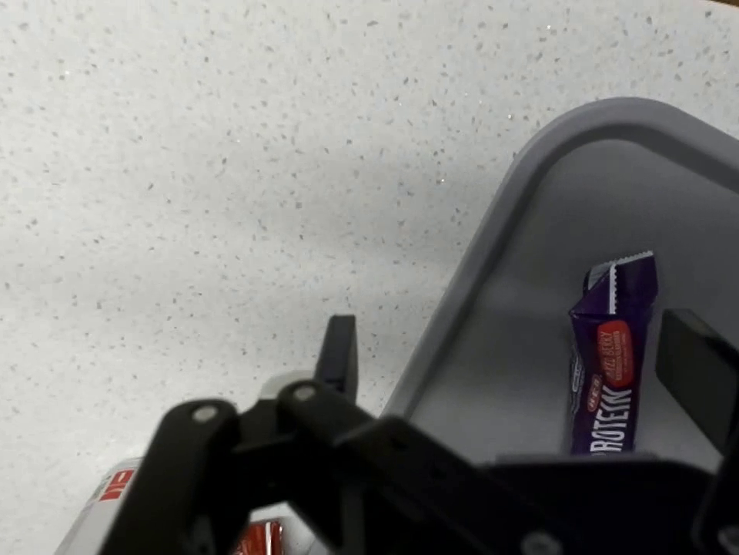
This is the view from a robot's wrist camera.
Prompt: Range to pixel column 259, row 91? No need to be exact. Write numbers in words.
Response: eleven inches

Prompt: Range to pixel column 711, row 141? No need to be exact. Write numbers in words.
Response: ten inches

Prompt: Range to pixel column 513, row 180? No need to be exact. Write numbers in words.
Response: ten inches

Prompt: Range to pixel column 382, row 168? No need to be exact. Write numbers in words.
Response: eleven inches

